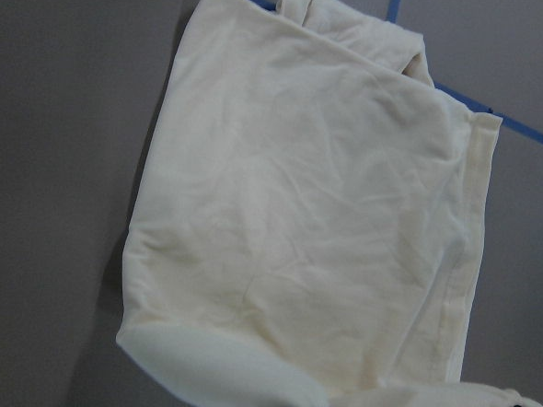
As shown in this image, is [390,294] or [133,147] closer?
[133,147]

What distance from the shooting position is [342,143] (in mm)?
338

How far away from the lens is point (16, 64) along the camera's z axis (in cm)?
26.9

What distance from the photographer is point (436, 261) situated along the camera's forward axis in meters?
0.371

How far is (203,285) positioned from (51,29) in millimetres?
194

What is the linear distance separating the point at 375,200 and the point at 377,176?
0.020m

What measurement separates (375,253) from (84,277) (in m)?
0.218

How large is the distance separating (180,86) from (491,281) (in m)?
0.328

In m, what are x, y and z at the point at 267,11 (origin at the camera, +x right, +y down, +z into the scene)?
(-0.003, -0.142, 0.316)

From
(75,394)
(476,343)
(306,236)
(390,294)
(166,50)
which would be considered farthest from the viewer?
(476,343)

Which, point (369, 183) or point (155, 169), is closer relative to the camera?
point (155, 169)

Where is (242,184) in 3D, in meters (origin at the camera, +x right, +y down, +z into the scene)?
(-0.021, -0.014, 0.311)

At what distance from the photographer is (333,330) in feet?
1.097

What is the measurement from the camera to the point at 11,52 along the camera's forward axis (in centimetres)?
26.9

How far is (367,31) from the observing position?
1.139 ft

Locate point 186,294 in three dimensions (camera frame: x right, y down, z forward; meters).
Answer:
(-0.058, 0.062, 0.293)

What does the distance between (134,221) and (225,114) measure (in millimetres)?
96

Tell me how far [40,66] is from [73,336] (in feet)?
0.567

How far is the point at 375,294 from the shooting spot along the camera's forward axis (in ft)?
1.144

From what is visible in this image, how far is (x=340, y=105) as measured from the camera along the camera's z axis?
0.336 metres

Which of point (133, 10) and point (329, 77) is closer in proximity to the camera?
point (133, 10)

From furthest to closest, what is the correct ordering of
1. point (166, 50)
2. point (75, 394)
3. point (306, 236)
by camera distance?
point (306, 236) → point (166, 50) → point (75, 394)

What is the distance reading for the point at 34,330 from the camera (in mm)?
268
